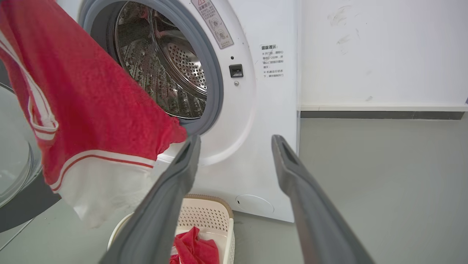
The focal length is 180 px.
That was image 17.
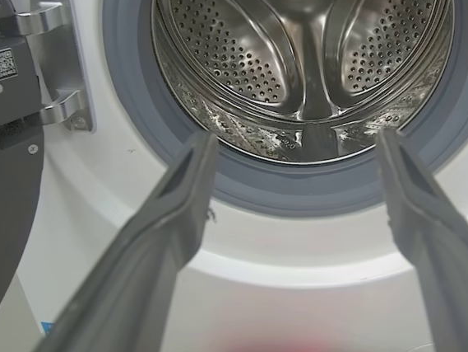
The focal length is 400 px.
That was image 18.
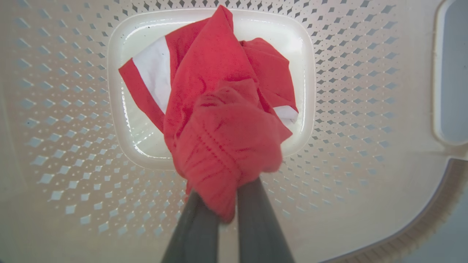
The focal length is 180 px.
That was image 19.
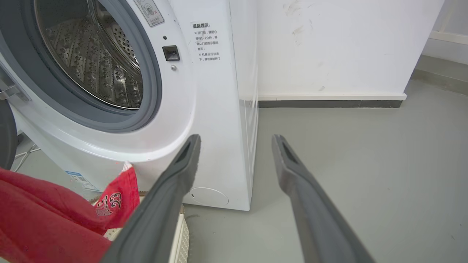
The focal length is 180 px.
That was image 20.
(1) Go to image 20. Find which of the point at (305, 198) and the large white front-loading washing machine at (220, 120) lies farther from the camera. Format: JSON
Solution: {"result": "large white front-loading washing machine at (220, 120)"}
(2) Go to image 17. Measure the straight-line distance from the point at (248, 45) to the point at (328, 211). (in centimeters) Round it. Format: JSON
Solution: {"result_cm": 25}
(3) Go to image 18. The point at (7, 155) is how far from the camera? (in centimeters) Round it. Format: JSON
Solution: {"result_cm": 34}
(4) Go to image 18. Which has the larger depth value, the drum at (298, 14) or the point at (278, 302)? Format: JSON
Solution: {"result": "drum at (298, 14)"}
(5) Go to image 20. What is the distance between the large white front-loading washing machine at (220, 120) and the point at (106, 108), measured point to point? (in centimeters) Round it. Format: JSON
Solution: {"result_cm": 35}
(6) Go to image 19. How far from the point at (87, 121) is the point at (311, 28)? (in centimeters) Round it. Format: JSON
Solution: {"result_cm": 26}
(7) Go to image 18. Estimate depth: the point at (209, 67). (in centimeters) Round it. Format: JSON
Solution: {"result_cm": 76}
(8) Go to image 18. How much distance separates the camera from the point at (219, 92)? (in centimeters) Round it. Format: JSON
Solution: {"result_cm": 78}
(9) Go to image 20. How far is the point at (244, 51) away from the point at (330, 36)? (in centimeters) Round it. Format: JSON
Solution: {"result_cm": 57}
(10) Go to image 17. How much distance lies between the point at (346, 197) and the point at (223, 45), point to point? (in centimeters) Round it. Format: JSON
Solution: {"result_cm": 60}
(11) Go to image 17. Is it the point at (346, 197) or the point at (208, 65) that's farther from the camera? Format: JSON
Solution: {"result": "point at (346, 197)"}
